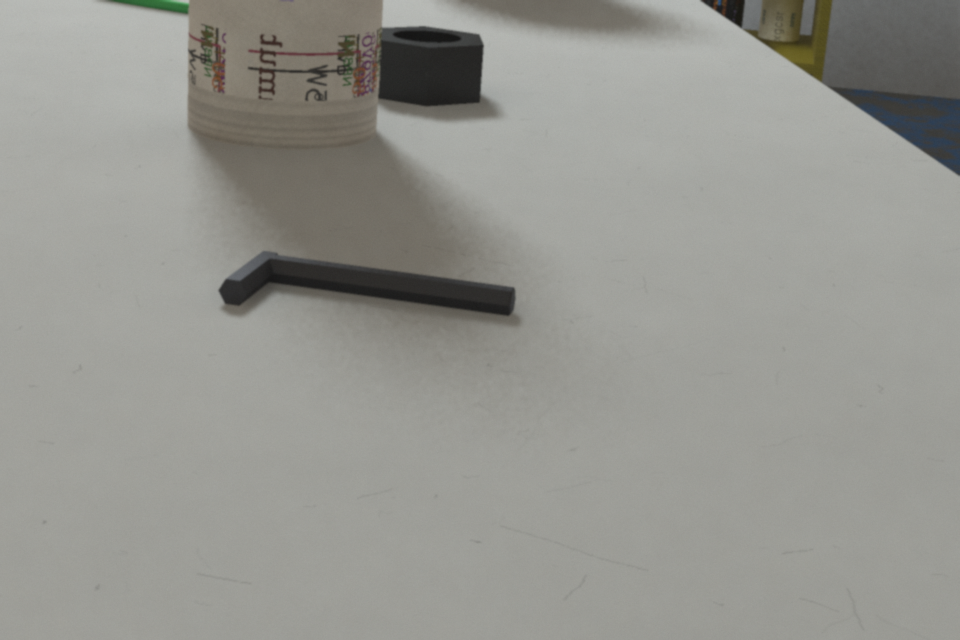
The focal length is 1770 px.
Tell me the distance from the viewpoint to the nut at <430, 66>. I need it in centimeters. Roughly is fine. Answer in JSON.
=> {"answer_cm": 60}
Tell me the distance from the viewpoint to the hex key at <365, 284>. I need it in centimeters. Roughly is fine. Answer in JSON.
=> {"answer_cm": 40}
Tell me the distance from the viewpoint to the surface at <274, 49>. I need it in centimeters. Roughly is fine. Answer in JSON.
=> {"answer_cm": 52}
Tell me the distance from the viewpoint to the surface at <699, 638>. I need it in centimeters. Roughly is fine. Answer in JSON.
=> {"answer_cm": 26}
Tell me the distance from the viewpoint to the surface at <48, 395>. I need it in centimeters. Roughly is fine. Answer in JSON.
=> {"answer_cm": 33}
